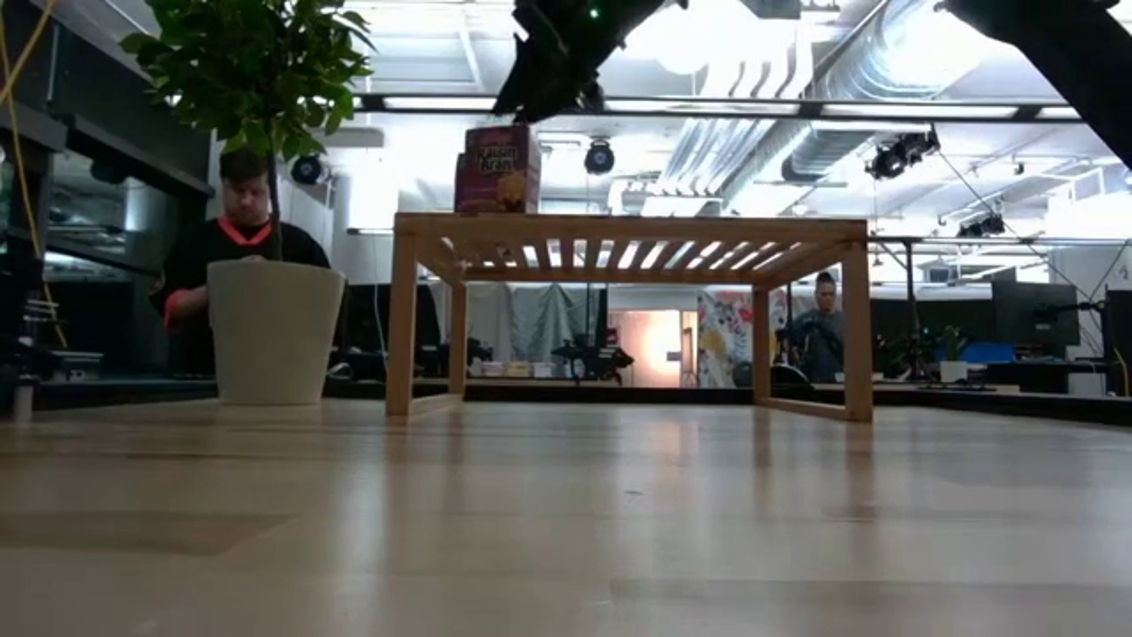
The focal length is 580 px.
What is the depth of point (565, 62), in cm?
53.2
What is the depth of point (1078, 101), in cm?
43.0
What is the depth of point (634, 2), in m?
0.551
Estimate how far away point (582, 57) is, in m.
0.568
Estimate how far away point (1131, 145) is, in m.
0.407
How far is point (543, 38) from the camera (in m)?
0.507
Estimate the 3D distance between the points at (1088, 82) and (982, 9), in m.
0.100
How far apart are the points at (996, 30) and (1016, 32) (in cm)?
1.9
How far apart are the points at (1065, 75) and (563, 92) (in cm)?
43.1
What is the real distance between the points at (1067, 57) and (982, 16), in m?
0.078
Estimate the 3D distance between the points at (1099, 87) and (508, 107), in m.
0.470
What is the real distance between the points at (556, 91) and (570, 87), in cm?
1.6
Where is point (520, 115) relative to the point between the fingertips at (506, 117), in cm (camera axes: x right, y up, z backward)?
1.3, 1.0, -2.2
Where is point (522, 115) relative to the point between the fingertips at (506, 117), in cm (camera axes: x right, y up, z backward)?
1.6, 0.9, -2.1
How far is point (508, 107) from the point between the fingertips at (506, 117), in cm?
3.6
